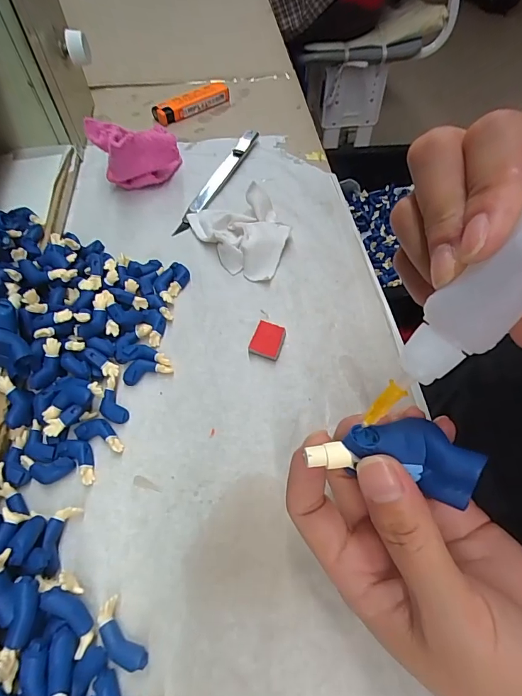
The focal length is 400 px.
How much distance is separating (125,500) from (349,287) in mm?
189

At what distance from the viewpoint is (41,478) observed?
0.203 meters

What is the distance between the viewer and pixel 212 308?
0.879ft

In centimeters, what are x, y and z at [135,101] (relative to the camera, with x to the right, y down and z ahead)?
(-12.9, -25.3, 41.4)

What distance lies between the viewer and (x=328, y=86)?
1076 mm

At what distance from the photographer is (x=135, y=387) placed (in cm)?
23.6

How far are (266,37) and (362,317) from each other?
1.936ft

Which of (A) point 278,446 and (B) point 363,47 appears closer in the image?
(A) point 278,446

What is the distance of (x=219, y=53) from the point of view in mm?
688

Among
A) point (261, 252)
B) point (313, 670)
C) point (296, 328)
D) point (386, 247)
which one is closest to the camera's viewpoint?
point (313, 670)

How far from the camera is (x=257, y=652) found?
16.7cm

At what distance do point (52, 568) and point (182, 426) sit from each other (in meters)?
0.086

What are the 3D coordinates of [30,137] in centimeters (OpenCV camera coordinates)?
(-19.1, -17.4, 33.4)

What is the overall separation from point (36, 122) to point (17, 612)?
341 millimetres

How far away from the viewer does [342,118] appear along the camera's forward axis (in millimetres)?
1161

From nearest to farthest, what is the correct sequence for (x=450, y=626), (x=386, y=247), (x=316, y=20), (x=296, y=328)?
1. (x=450, y=626)
2. (x=296, y=328)
3. (x=386, y=247)
4. (x=316, y=20)

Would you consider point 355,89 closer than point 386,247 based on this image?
No

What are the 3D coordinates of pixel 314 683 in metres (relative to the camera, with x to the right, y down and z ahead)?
(0.021, 0.135, 0.162)

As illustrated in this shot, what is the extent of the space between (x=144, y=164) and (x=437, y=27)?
109.4 centimetres

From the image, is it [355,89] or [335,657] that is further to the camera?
[355,89]

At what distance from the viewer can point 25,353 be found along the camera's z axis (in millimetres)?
210

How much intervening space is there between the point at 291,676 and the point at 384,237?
1.941 ft

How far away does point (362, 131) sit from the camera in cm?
121.6
